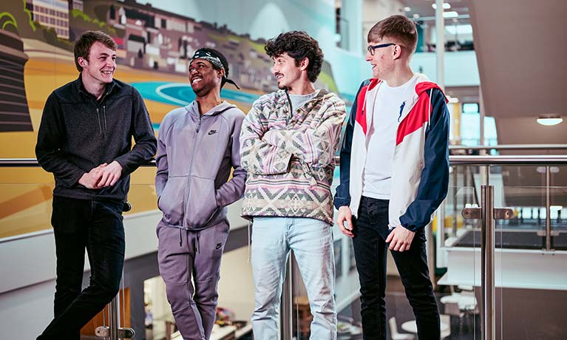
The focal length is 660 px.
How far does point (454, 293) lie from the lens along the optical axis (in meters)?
2.80

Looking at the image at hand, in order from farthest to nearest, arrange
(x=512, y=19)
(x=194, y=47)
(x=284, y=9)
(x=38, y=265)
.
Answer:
(x=284, y=9), (x=194, y=47), (x=512, y=19), (x=38, y=265)

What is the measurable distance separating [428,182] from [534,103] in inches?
259

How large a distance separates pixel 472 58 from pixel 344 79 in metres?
4.26

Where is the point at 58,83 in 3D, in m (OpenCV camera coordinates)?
(-2.15, -0.82, 6.33)

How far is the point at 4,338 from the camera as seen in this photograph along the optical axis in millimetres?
3271

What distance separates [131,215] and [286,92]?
1024mm

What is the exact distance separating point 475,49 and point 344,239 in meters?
5.54

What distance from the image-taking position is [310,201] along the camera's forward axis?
2.48m

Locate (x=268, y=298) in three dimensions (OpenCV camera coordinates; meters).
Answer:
(-0.06, 0.50, 2.55)

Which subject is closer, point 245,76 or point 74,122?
point 74,122

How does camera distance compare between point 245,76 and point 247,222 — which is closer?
point 247,222

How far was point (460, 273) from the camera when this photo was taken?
9.30ft

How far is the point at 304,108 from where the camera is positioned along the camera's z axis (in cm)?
255

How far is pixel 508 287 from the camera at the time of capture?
2801 millimetres

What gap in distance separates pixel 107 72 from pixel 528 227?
1905 millimetres

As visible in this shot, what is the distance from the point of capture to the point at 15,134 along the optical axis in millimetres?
5602

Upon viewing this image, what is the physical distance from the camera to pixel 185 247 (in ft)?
8.92

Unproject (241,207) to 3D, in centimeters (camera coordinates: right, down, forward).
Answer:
(-18, 16, 289)

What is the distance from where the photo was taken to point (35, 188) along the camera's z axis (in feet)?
10.7

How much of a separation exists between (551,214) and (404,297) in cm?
76

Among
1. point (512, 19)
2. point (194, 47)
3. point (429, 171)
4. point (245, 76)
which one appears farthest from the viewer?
point (245, 76)

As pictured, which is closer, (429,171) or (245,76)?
(429,171)
